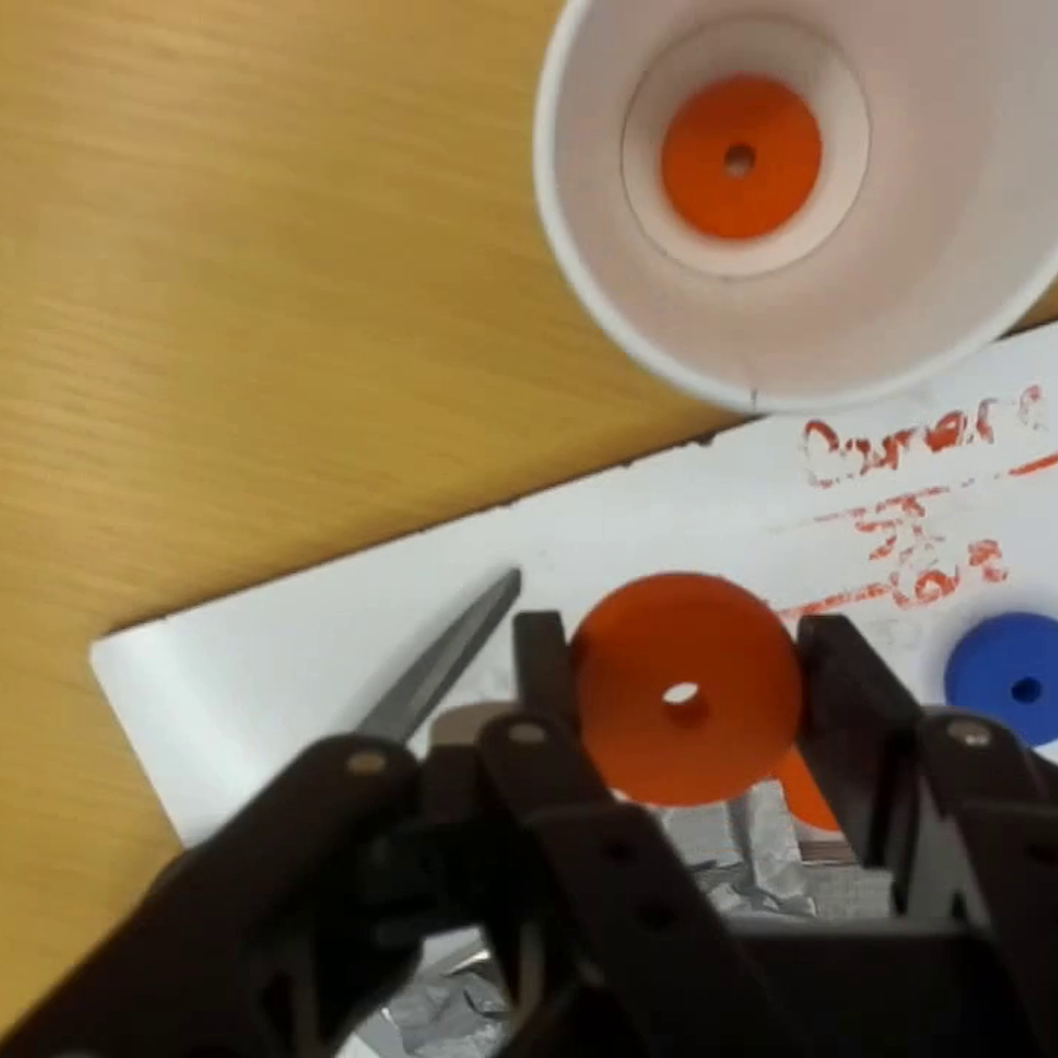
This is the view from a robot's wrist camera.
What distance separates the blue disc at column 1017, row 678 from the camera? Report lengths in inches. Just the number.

11.4

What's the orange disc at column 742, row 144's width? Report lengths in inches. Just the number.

1.5

